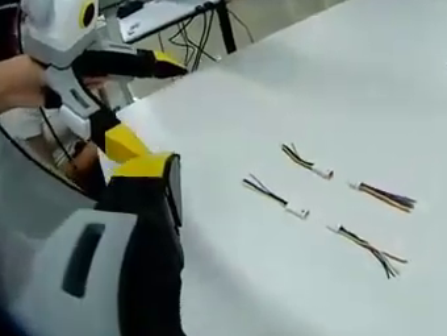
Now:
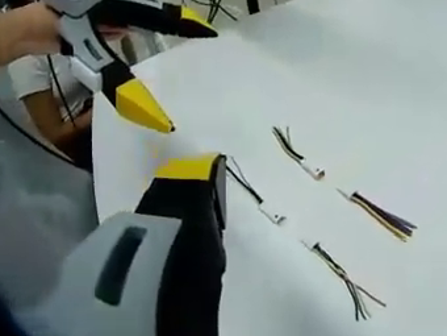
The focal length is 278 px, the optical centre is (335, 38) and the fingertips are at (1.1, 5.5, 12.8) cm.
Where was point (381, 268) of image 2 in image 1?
[398, 235]
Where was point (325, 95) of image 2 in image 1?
[318, 113]
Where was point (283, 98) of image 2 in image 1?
[280, 119]
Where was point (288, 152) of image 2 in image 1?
[299, 162]
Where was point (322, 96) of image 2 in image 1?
[316, 115]
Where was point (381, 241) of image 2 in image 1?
[392, 216]
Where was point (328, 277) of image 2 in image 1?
[356, 250]
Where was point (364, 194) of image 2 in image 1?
[368, 183]
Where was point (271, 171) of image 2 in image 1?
[289, 179]
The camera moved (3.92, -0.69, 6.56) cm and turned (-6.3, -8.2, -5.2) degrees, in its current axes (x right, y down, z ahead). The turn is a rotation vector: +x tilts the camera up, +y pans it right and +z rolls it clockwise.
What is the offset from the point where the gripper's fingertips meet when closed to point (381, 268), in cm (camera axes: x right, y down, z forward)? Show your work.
Same point in image 1: (398, 235)
Lens distortion: too large to triangulate
Estimated depth: about 16.0 cm
Right of the camera: about 3.6 cm
Down from the camera: about 17.9 cm
Offset = (right, down, depth) - fingertips = (3.6, 17.9, 16.0) - (1.1, 5.5, 12.8) = (2.5, 12.4, 3.2) cm
Between the fingers? no
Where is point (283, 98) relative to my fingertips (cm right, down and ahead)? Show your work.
Same point in image 1: (280, 119)
Lens distortion: small
With the camera's turn undone = (280, 119) rotated by (6.3, 8.2, 5.2) degrees = (316, 82)
Parallax in x = 316 - 283 = 33 px
Pixels from centre = 316 - 335 = -19 px
Depth = (focal length * move right - pixels from centre * move ahead) / parallax = (278 * 3.92 - (-19) * 6.56) / 33 = (1089.76 - (-124.64)) / 33 = 1214.4 / 33 = 36.8 cm
Right of the camera: about -7.2 cm
Down from the camera: about 8.1 cm
Offset = (right, down, depth) - fingertips = (-7.2, 8.1, 36.8) - (1.1, 5.5, 12.8) = (-8.3, 2.6, 24.0) cm
Between the fingers? no
